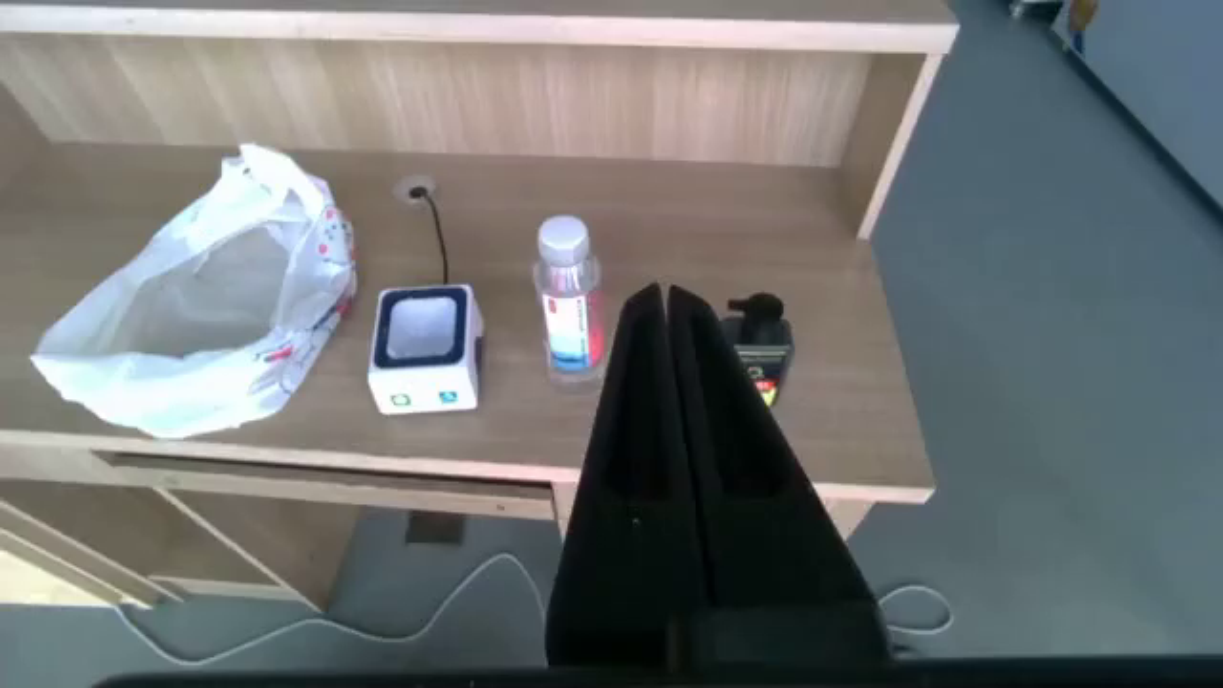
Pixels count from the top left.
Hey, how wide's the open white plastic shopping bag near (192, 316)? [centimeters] 30.7
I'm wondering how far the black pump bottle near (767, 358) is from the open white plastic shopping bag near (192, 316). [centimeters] 61.4
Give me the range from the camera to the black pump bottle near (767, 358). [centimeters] 55.6
